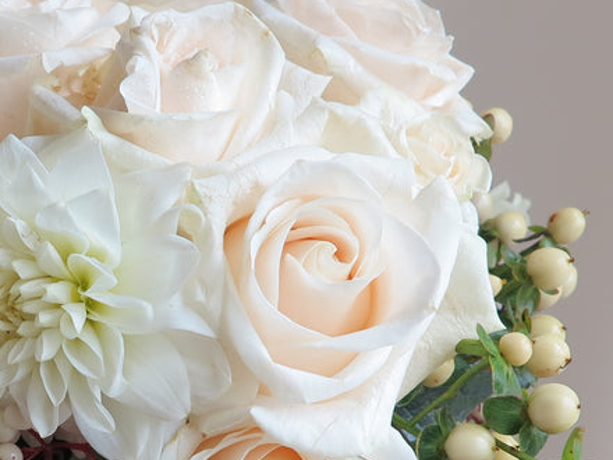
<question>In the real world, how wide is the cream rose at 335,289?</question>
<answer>2.9 in</answer>
